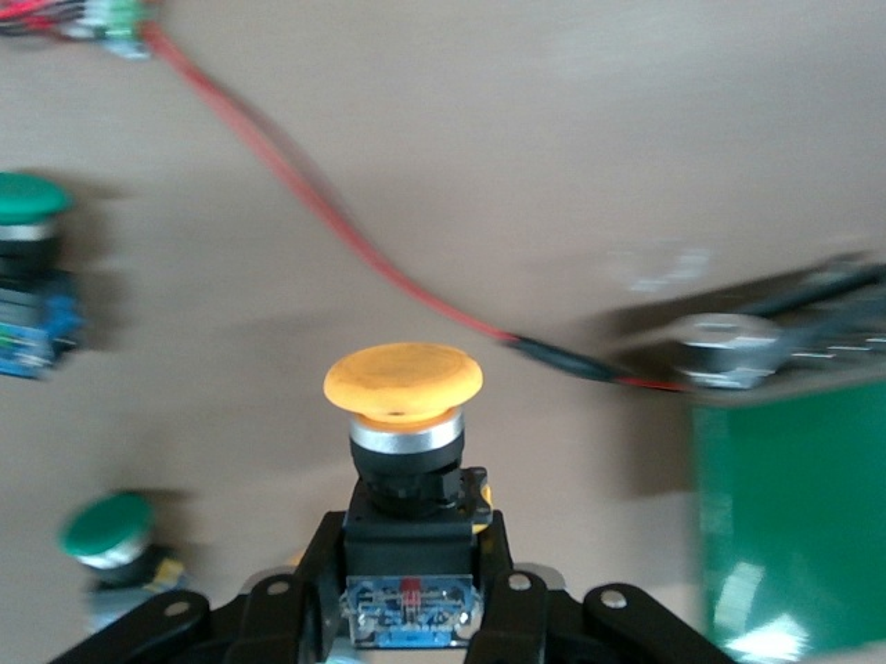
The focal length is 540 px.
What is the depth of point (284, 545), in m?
0.299
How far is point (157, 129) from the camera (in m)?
0.214
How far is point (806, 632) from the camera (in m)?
0.246
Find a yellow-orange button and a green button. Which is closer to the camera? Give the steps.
Yellow-orange button: at (392, 383), depth ~ 12.9 cm
Green button: at (29, 197), depth ~ 20.4 cm
Comparison: 12.9 < 20.4
Answer: yellow-orange button
